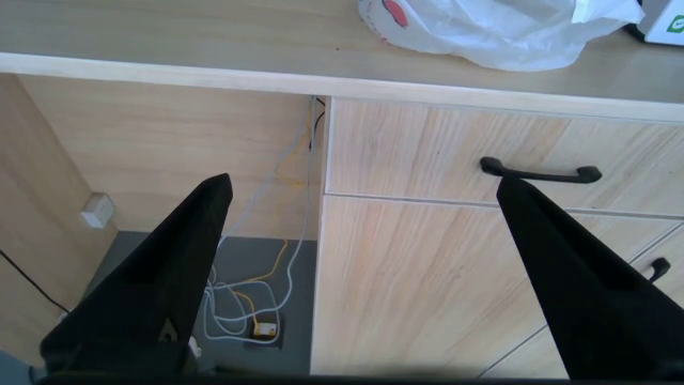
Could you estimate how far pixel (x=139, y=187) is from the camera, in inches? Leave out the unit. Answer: 43.9
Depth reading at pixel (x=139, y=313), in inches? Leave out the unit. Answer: 2.8
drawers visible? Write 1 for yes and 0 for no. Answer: 1
